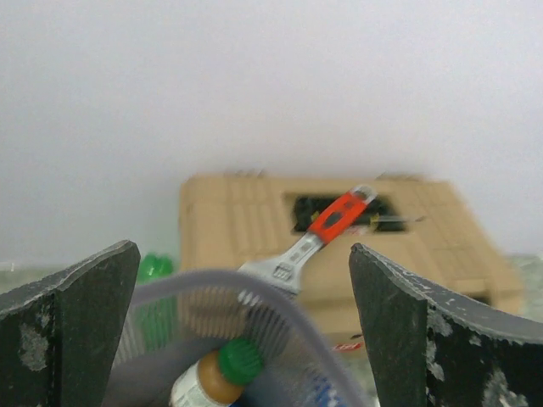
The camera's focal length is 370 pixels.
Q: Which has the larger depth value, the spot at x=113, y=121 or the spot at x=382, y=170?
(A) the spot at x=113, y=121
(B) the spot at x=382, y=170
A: B
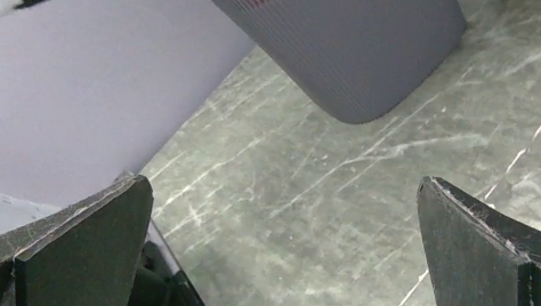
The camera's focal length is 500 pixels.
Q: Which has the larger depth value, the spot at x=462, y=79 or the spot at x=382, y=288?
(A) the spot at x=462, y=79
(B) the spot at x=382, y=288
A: A
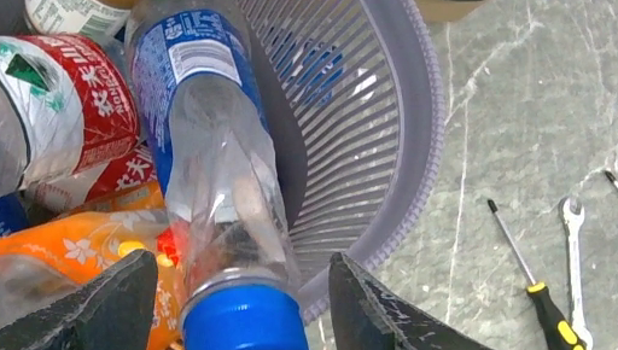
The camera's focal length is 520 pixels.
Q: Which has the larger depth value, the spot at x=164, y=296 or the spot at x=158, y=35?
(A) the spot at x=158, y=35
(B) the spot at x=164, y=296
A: A
